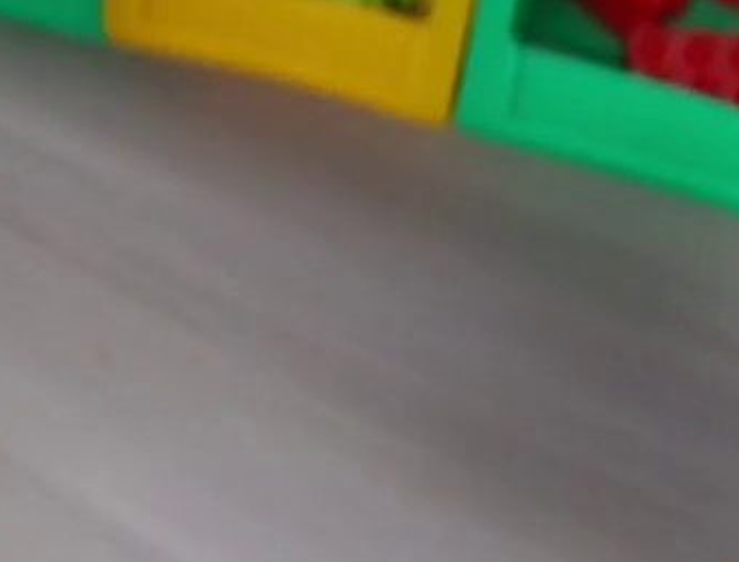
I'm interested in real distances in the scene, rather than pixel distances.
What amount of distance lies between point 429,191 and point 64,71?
146 mm

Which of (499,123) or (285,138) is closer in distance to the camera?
(499,123)

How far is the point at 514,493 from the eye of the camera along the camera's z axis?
0.26 m

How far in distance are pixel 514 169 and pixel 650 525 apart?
120 millimetres

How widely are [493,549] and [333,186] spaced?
12.5 centimetres

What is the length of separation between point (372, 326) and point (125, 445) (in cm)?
8.4

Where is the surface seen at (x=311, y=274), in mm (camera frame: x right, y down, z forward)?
(-18, -2, 285)

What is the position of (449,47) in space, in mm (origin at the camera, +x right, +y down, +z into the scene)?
(23, -65, 253)

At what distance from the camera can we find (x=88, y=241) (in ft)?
0.97

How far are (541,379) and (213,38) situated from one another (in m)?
0.14

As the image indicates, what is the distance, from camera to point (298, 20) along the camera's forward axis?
0.27 meters

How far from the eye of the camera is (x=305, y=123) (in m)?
0.30

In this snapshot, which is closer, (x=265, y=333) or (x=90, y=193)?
(x=265, y=333)

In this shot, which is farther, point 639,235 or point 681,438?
point 639,235

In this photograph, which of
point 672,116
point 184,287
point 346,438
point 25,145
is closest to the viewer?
point 672,116

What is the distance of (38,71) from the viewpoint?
0.33m

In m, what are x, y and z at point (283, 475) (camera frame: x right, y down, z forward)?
(-0.025, 0.057, 0.264)

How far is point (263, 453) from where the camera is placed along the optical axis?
10.50 inches

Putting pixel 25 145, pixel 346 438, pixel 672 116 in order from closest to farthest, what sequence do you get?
pixel 672 116 → pixel 346 438 → pixel 25 145

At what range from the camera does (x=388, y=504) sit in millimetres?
258

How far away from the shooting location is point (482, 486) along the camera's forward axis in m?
0.26

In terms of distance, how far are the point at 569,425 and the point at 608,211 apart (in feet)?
0.23

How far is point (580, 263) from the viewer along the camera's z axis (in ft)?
0.91
